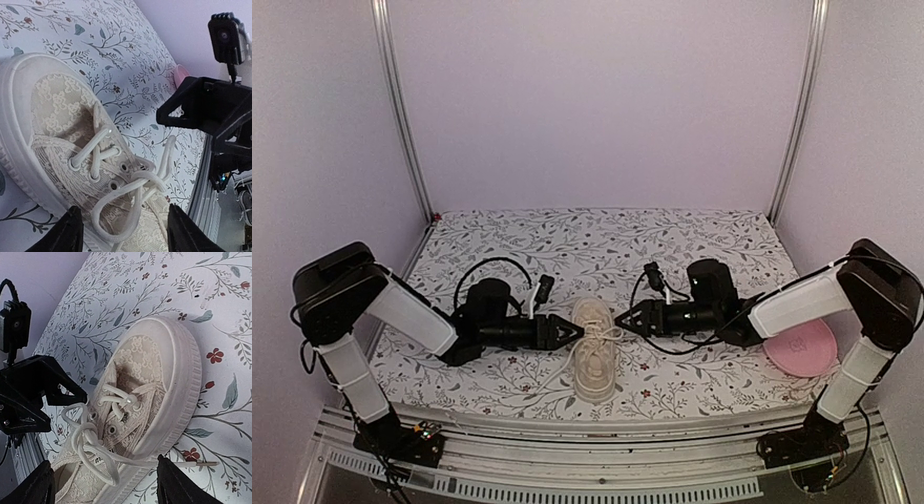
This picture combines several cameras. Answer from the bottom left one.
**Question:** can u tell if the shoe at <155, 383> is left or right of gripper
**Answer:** Right

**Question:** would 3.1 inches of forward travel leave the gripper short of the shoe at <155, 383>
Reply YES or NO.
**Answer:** NO

